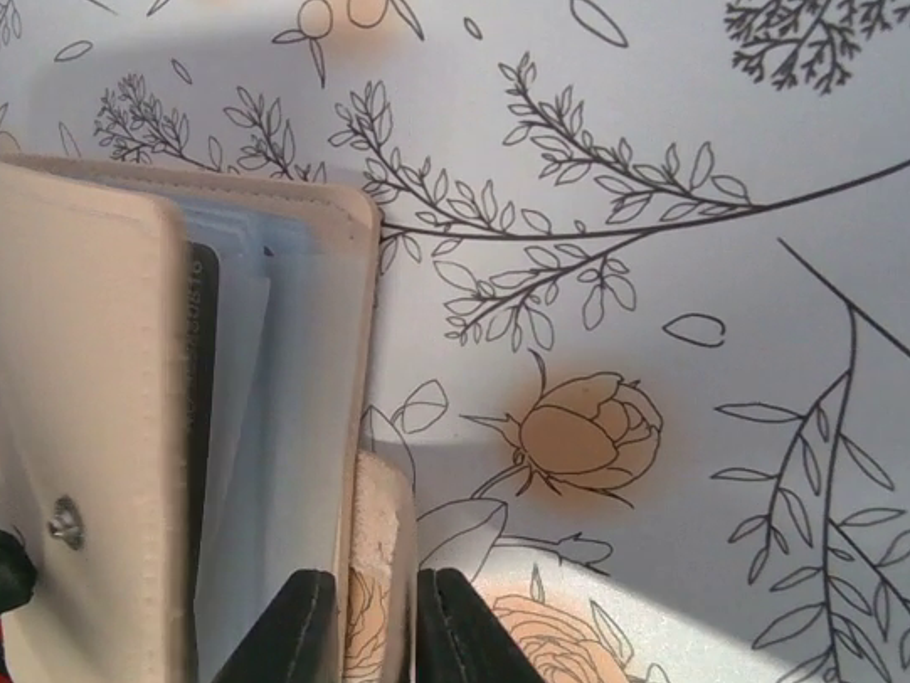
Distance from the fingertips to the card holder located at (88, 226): 0.063 m.
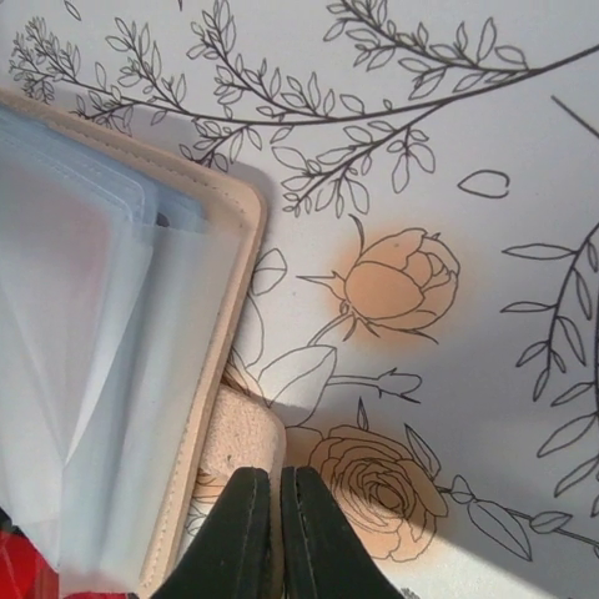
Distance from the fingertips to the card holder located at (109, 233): 0.057 m.
